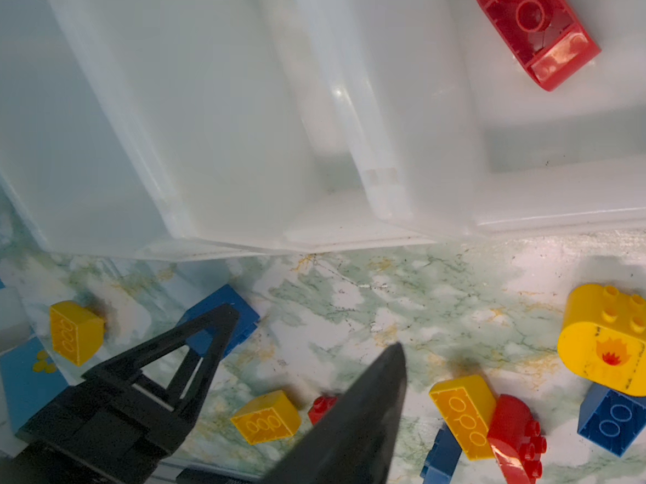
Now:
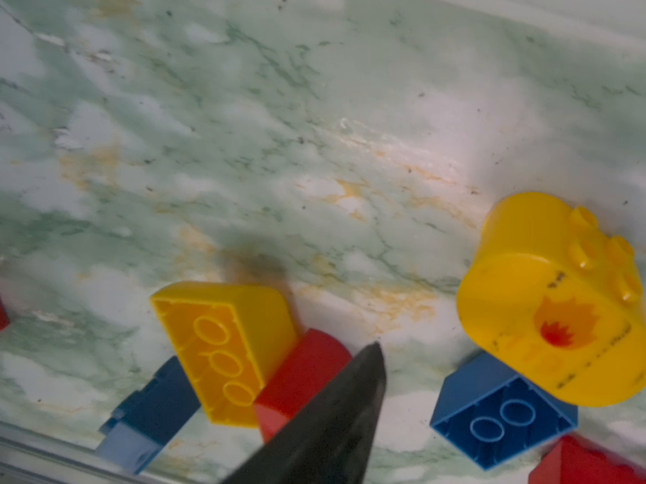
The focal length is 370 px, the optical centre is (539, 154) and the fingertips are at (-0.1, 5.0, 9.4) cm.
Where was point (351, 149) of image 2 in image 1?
[491, 292]
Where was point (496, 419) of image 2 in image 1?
[611, 420]
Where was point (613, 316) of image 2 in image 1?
[633, 341]
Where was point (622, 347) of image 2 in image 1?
out of view
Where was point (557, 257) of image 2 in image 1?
[594, 319]
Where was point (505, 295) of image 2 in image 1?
[578, 345]
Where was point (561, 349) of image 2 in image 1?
[617, 366]
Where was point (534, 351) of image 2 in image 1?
[605, 371]
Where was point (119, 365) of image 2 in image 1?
[414, 443]
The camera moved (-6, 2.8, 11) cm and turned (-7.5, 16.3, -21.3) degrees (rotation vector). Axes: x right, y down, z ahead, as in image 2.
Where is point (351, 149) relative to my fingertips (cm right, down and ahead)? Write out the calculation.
In image 1: (491, 292)
Lens distortion: small, but non-square pixels can throw off triangulation
Depth by eye ≈ 12.5 cm
Right of the camera = (x - centre x) * depth / focal length = (351 - 539) * 12.5 / 370 = -6.4 cm
Down from the camera = (y - centre y) * depth / focal length = (149 - 154) * 12.5 / 370 = -0.2 cm
Offset = (right, down, depth) - fingertips = (-6.4, -0.2, 12.5) - (-0.1, 5.0, 9.4) = (-6.3, -5.2, 3.1) cm
Between the fingers? no
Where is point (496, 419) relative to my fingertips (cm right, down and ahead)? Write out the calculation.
In image 1: (611, 420)
Lens distortion: small, but non-square pixels can throw off triangulation
Depth by eye ≈ 13.8 cm
Right of the camera ≈ -1.6 cm
Down from the camera ≈ 9.3 cm
Offset = (right, down, depth) - fingertips = (-1.6, 9.3, 13.8) - (-0.1, 5.0, 9.4) = (-1.5, 4.3, 4.4) cm
Between the fingers? no
